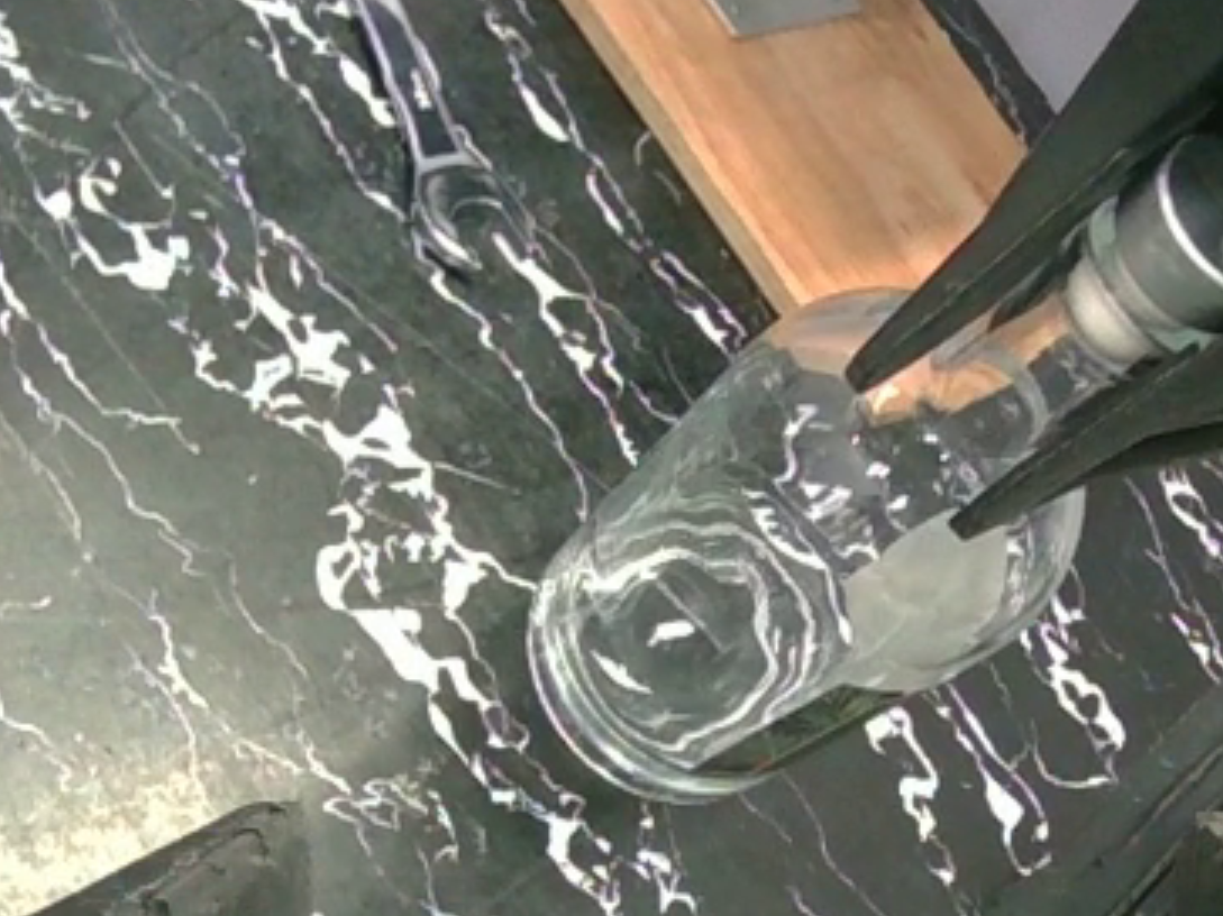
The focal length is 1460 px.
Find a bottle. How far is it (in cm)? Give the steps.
Pixel: (769, 594)
Endpoints: (833, 299), (1013, 638)
Span in the image = √((1013 − 833)² + (638 − 299)²) = 384 px
Physical span ≈ 8.2 cm
Depth = focal length × physical span ÷ span in the image = 1460 × 8.2 ÷ 384 = 31.2 cm
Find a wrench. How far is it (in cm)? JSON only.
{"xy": [453, 183], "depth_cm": 51.1}
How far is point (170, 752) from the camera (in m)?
0.376
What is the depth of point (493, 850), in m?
0.418
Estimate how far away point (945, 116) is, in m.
0.697
